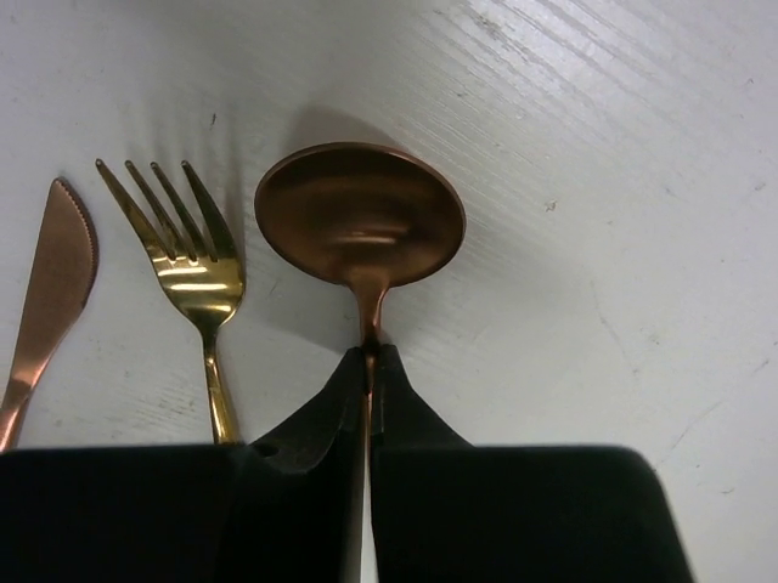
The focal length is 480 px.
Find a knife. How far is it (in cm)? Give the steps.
Position in the image: (55, 273)
Edge pixels: (22, 312), (73, 324)
Size in the image = √((73 − 22)² + (324 − 312)²) = 52 px
Physical size ≈ 1.5 cm
Distance = focal length × physical size ÷ size in the image = 480 × 1.5 ÷ 52 = 13.8 cm
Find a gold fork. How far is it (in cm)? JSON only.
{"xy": [184, 249], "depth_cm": 12.9}
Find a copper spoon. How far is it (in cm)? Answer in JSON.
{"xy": [361, 213], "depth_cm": 12.3}
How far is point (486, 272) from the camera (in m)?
0.14
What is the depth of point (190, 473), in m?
0.03
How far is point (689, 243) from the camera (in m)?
0.14
